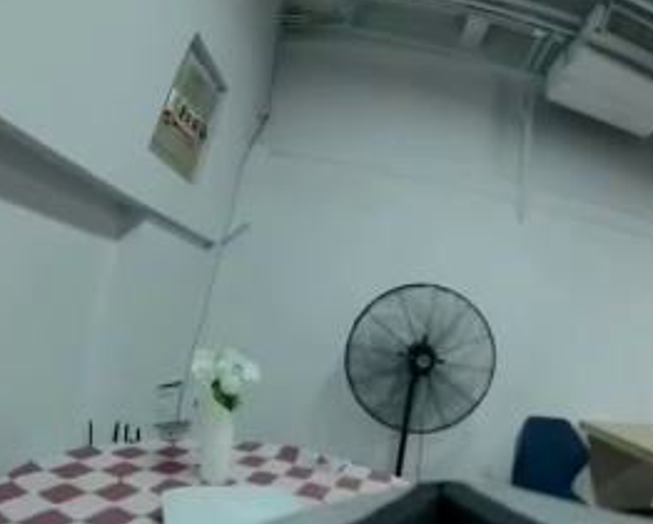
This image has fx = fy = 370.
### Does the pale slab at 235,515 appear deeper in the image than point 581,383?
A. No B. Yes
A

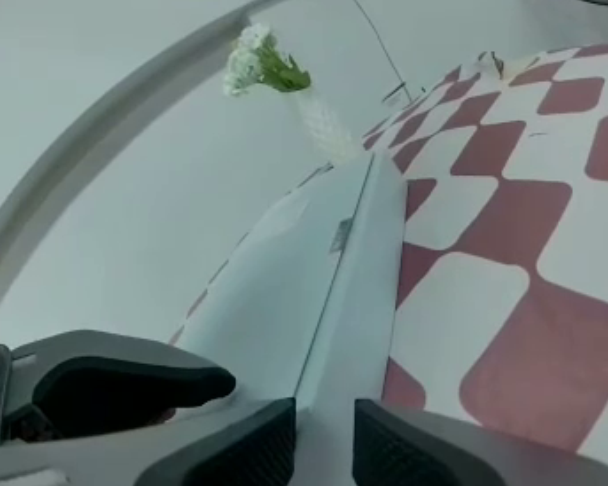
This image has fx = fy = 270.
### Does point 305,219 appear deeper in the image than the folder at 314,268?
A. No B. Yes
B

